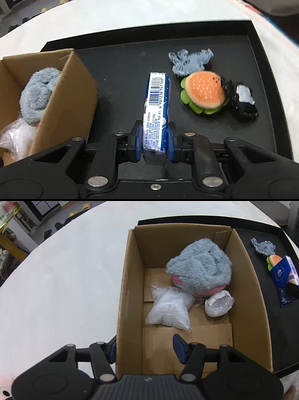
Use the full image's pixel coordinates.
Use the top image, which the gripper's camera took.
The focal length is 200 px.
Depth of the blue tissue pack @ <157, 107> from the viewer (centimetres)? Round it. 13 cm
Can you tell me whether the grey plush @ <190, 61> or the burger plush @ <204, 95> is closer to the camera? the burger plush
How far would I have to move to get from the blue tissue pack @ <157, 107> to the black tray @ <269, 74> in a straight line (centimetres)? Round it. 18 cm
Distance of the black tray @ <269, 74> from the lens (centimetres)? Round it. 23 cm
